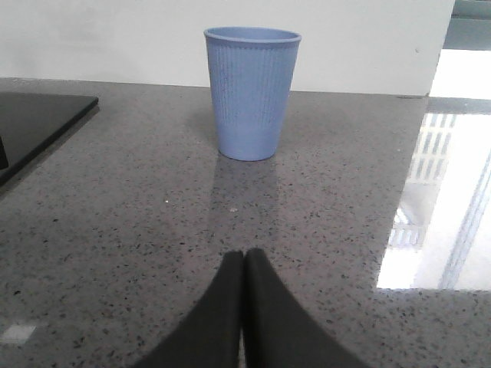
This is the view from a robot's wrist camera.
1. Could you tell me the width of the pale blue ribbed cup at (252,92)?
I'd put it at 66 millimetres.
